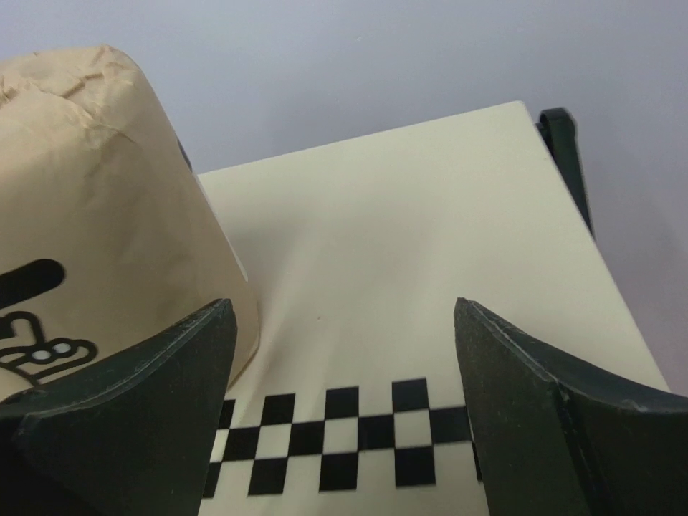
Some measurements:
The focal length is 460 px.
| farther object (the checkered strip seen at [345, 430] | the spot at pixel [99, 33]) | spot at pixel [99, 33] |
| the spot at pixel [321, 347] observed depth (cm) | 18.4 |
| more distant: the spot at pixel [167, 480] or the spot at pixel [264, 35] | spot at pixel [264, 35] |
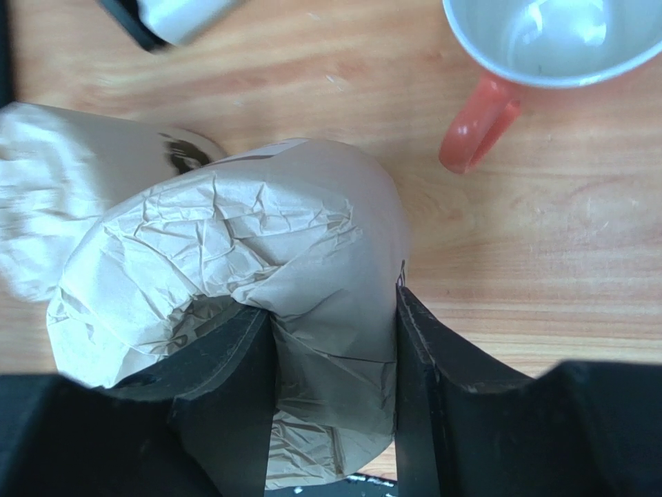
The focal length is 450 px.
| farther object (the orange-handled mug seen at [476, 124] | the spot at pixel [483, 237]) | spot at pixel [483, 237] |
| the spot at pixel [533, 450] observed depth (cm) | 4.0 |
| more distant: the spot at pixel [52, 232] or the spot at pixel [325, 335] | spot at pixel [52, 232] |
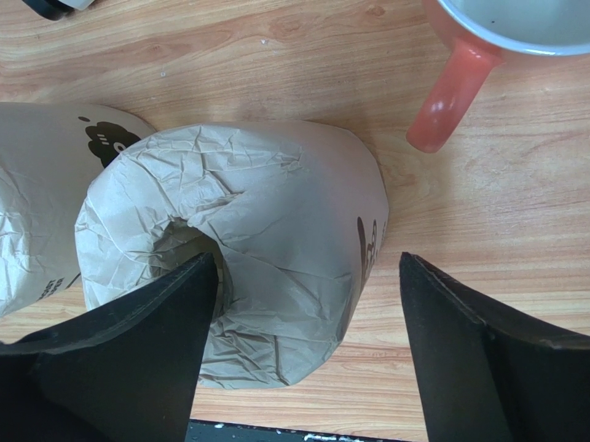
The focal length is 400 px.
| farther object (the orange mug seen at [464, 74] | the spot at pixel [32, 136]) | spot at pixel [32, 136] |
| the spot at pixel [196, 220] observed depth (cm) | 12.9 |
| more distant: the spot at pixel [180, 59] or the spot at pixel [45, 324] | spot at pixel [45, 324] |
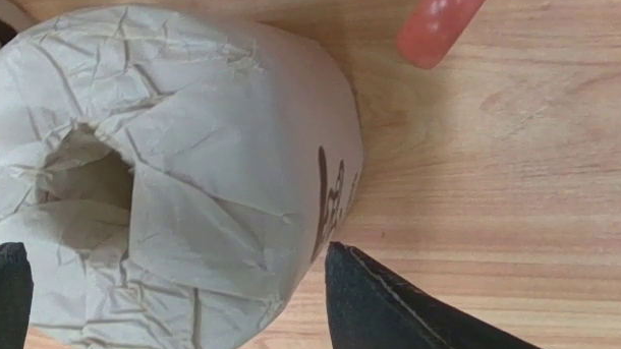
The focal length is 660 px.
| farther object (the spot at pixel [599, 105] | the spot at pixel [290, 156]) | spot at pixel [599, 105] |
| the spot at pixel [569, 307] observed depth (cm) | 26.1 |
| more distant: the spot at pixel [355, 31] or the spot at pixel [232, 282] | spot at pixel [355, 31] |
